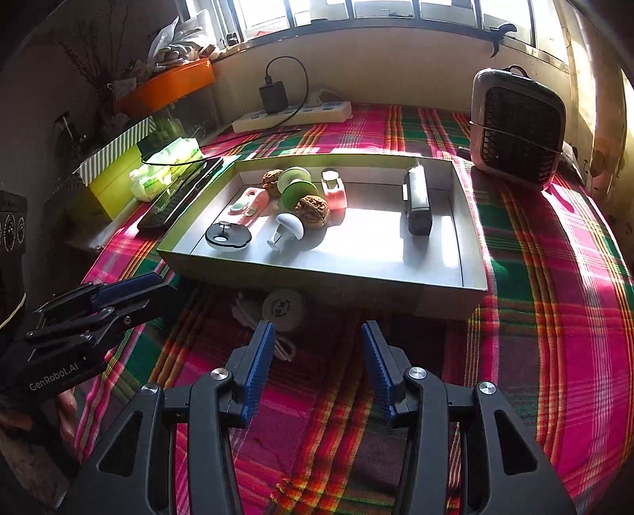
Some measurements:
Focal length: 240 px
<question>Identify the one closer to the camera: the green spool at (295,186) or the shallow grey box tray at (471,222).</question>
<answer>Pretty sure it's the shallow grey box tray.</answer>
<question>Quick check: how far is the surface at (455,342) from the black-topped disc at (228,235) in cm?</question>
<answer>That's roughly 19.0 centimeters.</answer>
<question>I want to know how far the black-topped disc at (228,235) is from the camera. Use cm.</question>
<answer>It's roughly 19.7 centimeters from the lens.</answer>
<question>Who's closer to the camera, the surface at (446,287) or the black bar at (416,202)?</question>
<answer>It looks like the surface at (446,287) is nearer.</answer>
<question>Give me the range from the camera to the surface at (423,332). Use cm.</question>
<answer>Roughly 13.8 centimeters.</answer>
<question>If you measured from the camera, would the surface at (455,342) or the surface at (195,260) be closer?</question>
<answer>The surface at (455,342), I think.</answer>
